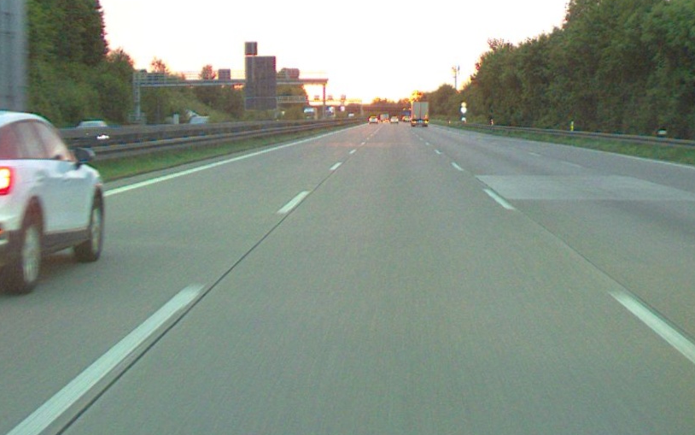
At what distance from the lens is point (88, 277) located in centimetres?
1303

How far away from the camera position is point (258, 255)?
48.9ft

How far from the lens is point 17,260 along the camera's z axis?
11.5 meters

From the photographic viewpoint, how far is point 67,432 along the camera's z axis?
22.2ft

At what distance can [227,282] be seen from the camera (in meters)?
12.6

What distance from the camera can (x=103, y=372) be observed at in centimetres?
831

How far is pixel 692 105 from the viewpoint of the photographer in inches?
2617

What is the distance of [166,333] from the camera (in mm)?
9602

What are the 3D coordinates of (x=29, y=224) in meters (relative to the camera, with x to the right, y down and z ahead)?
(-2.65, 0.05, 11.77)

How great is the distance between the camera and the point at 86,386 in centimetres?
784
